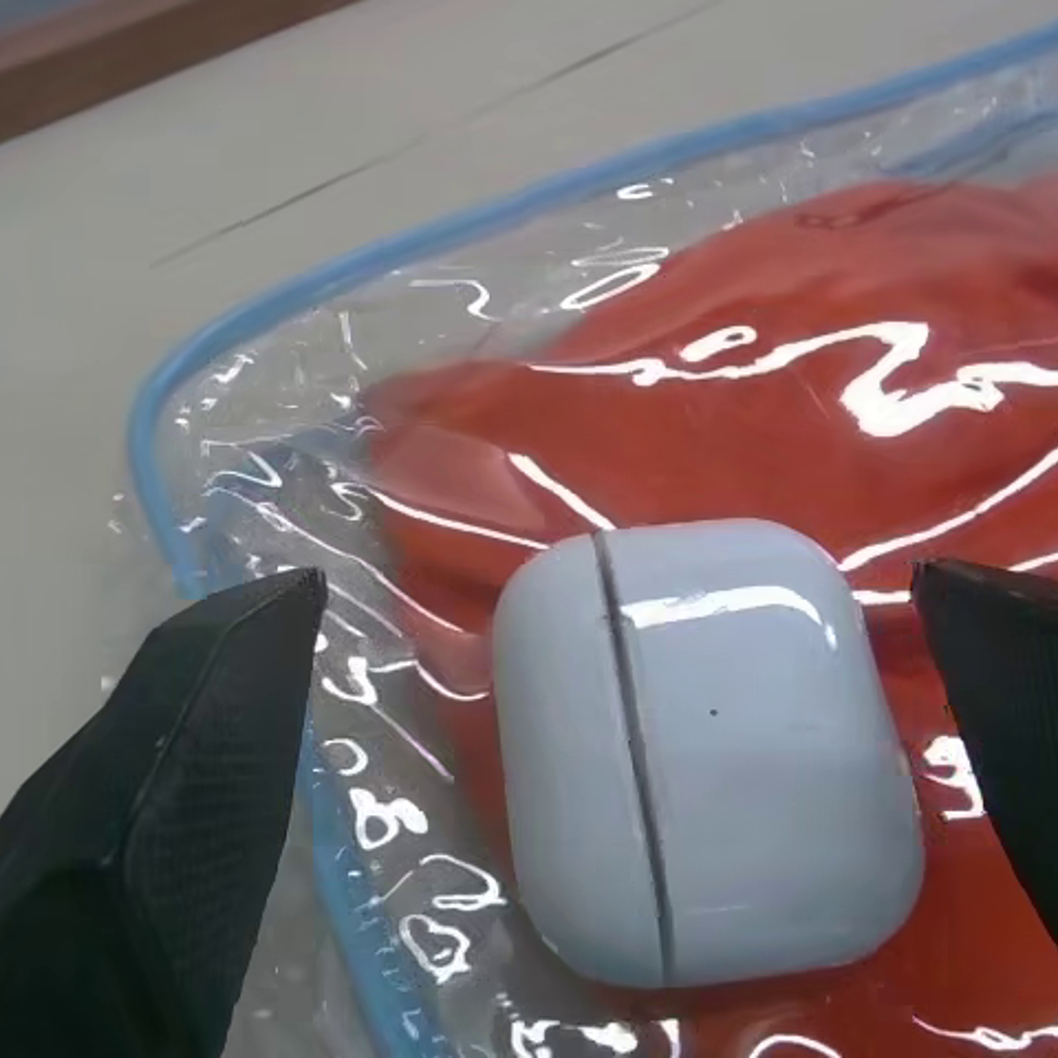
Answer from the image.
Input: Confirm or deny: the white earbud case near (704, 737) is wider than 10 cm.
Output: No
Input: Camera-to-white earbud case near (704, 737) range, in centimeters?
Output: 9.3
